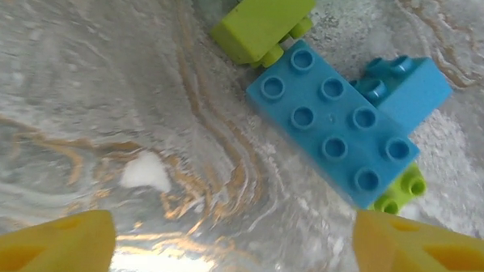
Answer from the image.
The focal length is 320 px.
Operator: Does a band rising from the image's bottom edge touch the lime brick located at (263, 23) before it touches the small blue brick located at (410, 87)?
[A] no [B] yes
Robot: A
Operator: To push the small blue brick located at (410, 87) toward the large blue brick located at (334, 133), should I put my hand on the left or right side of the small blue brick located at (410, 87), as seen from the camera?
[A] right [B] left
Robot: A
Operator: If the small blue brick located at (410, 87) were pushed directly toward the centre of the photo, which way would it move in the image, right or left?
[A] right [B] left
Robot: B
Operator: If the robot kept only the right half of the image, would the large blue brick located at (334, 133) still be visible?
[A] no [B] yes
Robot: B
